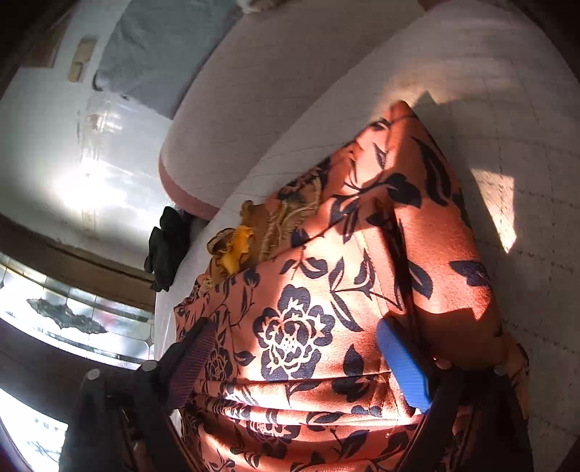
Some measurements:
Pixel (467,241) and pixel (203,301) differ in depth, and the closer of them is pixel (467,241).
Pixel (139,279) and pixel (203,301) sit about 110.9 cm from each other.
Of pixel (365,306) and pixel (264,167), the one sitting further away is pixel (264,167).
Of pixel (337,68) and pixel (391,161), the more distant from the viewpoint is pixel (337,68).
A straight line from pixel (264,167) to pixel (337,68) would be 21.4 cm long.
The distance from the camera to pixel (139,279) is 108.3 cm.
